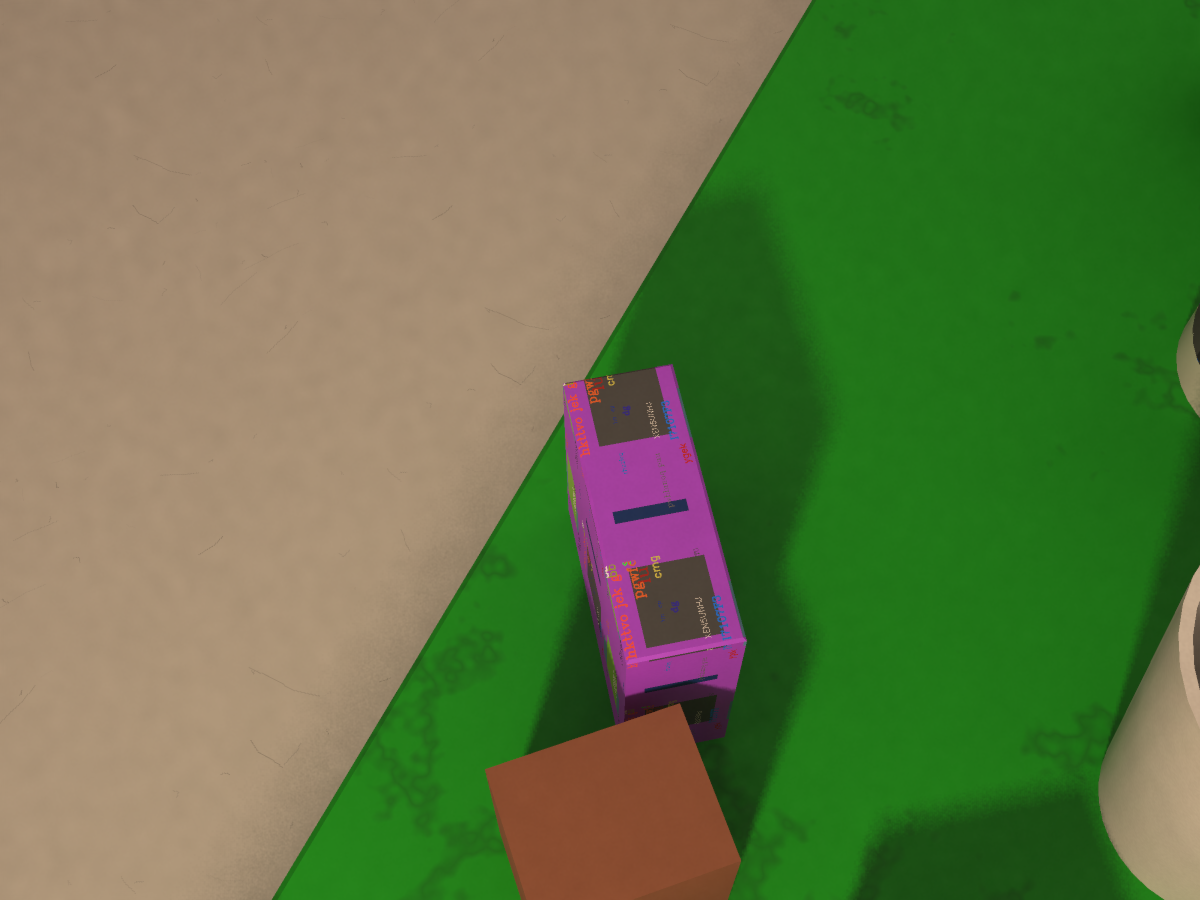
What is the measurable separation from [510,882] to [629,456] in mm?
119

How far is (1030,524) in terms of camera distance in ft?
1.462

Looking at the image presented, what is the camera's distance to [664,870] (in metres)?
0.339

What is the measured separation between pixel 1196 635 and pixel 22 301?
47.36 inches

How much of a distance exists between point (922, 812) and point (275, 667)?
86.1 cm

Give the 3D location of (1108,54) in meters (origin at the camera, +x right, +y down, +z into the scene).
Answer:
(0.180, -0.140, 0.533)

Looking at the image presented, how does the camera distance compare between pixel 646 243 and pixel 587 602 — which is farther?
pixel 646 243

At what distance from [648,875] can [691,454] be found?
3.98 inches

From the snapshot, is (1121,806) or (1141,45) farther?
(1141,45)

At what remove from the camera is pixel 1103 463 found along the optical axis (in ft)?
1.493

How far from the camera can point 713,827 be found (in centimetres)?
34.4

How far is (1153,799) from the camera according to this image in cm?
35.5

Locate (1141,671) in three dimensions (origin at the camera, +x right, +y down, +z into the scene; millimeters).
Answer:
(152, 62, 424)

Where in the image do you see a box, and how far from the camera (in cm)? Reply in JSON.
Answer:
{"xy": [651, 551], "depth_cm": 36.0}

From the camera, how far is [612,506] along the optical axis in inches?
14.40

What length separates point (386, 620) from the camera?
1.210 m

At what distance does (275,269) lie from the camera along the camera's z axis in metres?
1.373

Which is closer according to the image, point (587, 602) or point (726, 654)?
point (726, 654)
